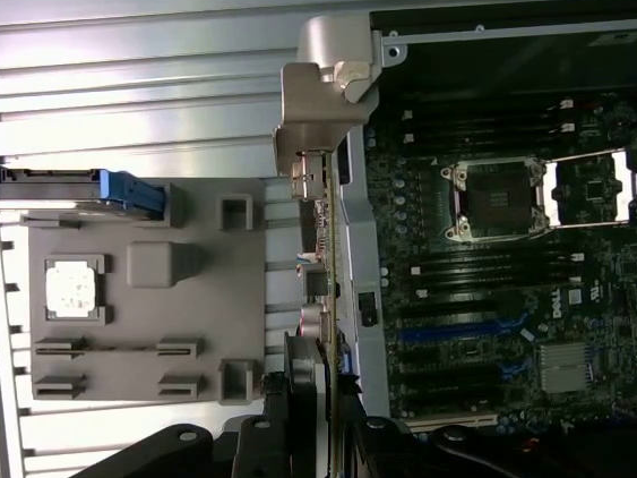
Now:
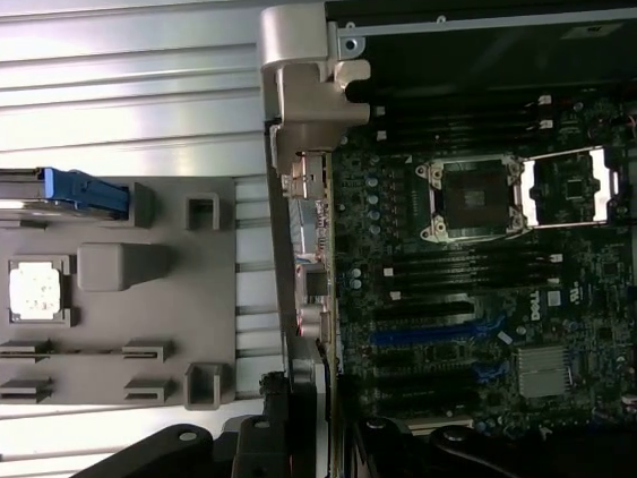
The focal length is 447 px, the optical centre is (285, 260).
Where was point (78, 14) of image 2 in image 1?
[112, 20]
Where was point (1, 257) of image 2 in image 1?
[37, 256]
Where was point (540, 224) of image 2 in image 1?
[562, 224]
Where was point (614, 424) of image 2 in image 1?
[635, 419]
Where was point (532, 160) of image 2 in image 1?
[554, 162]
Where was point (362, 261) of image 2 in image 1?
[389, 260]
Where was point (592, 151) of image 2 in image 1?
[614, 153]
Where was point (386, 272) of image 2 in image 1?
[413, 271]
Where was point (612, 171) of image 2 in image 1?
[634, 173]
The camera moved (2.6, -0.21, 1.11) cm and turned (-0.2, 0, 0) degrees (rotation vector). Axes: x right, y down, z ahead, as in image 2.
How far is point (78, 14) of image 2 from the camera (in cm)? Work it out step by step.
In image 1: (112, 20)
Lens distortion: small
Without the rotation = (112, 20) rotated by (0.2, 0, 0) degrees = (112, 18)
Disparity in x = 112 - 78 = 34 px
Pixels from centre = 112 - 285 = -173 px
Depth = (focal length × move right - pixels from centre × move ahead) / disparity = (447 × 2.6 - (-173) × 1.11) / 34 = (1162.2 - (-192.03)) / 34 = 1354.23 / 34 = 39.8 cm
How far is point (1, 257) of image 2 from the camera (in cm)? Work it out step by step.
In image 1: (37, 256)
Lens distortion: small
Without the rotation = (37, 256) rotated by (0.2, 0, 0) degrees = (37, 254)
Disparity in x = 37 - 1 = 36 px
Pixels from centre = 37 - 285 = -248 px
Depth = (focal length × move right - pixels from centre × move ahead) / disparity = (447 × 2.6 - (-248) × 1.11) / 36 = (1162.2 - (-275.28)) / 36 = 1437.48 / 36 = 39.9 cm
